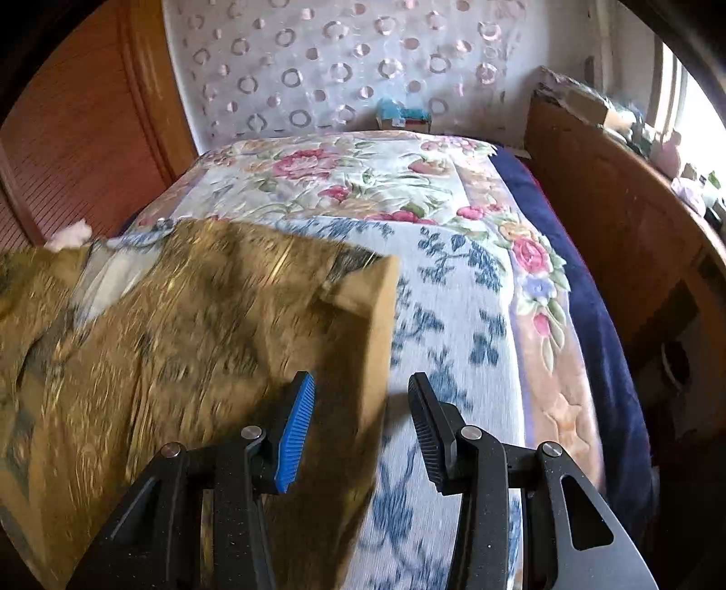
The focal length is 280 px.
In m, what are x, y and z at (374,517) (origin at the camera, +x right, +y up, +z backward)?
(0.006, -0.077, -0.085)

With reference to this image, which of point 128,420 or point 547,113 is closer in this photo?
point 128,420

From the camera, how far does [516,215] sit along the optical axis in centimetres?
63.9

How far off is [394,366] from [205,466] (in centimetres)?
8.7

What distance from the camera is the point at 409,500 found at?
0.088 m

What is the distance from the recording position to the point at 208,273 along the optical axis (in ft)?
0.537

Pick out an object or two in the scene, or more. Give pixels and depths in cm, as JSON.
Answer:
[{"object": "bed cover", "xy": [453, 290], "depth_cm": 14.3}, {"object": "shirt", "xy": [159, 341], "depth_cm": 13.7}]

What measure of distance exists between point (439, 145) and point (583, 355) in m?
0.932

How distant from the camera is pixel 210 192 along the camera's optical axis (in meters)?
0.822

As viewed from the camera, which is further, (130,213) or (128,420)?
(130,213)

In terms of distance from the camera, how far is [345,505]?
87 mm

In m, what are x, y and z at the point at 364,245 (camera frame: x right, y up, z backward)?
(0.003, 0.040, -0.167)

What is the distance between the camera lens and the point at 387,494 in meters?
0.090

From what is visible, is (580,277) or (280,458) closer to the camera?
(280,458)

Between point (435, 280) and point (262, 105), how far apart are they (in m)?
1.993

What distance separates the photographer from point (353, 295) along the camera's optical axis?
0.141 meters

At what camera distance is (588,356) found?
383 millimetres

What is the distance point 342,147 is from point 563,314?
3.140 feet
